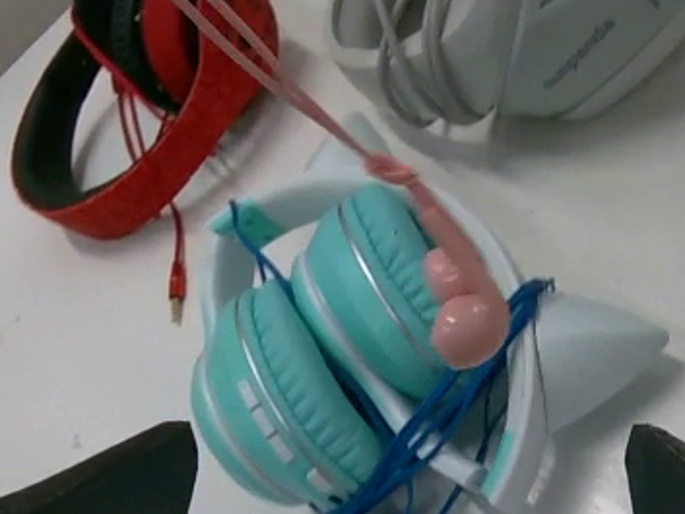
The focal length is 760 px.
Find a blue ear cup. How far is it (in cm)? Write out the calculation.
Pixel: (361, 278)
Edge pixels: (353, 196), (374, 371)
Apparent span = sqrt((374 - 353)**2 + (371 - 196)**2) = 176 px
Real span ~ 6.3 cm
Distance = focal length * real span / apparent span = 760 * 6.3 / 176 = 27.2 cm
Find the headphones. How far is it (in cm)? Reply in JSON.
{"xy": [511, 0], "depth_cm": 28.1}
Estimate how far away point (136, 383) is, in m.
0.39
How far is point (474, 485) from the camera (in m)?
0.24
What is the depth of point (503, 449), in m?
0.24
